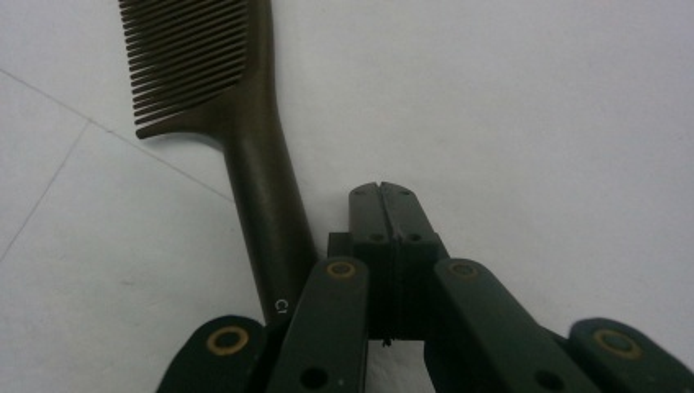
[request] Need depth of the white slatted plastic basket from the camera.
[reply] I don't see the white slatted plastic basket anywhere in the frame.
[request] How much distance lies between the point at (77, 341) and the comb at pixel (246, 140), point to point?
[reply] 85mm.
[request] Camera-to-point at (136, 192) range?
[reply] 117mm.
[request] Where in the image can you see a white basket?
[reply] I don't see the white basket anywhere in the frame.
